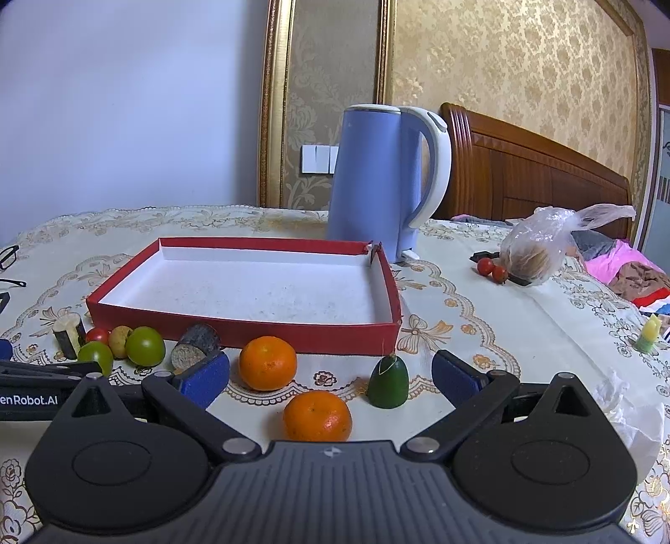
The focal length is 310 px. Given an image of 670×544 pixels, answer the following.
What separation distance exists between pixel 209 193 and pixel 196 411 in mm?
1039

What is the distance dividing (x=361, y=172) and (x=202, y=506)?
0.434 m

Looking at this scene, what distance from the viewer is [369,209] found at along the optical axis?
1.433ft

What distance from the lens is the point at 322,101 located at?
85.9 centimetres

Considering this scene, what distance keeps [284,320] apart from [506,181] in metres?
1.149

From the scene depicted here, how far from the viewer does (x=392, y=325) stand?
10.21 inches

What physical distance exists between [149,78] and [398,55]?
2.809 ft

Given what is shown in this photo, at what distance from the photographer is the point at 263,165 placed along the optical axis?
891mm

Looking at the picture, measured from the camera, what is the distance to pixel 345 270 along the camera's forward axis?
0.420m

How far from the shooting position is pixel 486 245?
0.582 m

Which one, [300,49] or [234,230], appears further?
[300,49]

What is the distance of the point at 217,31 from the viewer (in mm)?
739

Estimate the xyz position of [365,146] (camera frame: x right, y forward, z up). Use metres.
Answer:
(0.047, 0.409, 0.186)

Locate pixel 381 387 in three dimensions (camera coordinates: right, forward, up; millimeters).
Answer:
(36, 215, -78)

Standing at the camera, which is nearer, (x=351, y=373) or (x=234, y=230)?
(x=351, y=373)

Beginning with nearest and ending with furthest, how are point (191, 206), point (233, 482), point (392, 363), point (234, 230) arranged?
point (233, 482)
point (392, 363)
point (234, 230)
point (191, 206)

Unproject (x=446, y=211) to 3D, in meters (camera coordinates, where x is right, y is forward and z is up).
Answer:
(0.415, 1.069, 0.245)

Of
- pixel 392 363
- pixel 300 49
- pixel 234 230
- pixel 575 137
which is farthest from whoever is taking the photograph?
pixel 575 137

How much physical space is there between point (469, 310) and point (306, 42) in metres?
0.905

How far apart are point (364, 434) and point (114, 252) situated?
1.609ft

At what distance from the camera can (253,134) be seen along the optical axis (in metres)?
0.934

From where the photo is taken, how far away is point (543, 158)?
3.632ft

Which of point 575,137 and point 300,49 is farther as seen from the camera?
point 575,137
